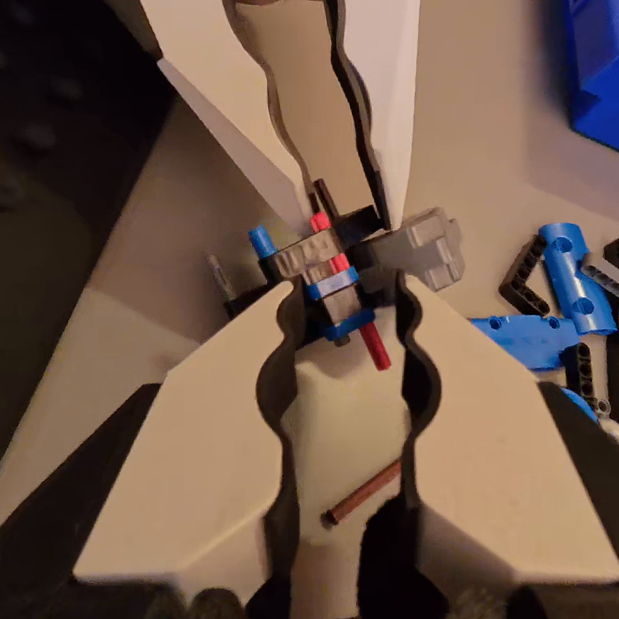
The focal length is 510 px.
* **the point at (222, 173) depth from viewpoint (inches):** 8
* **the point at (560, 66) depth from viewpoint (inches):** 12
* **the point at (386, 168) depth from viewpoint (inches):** 6
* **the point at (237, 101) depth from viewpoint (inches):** 5
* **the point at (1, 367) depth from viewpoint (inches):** 6
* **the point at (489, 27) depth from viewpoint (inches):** 12
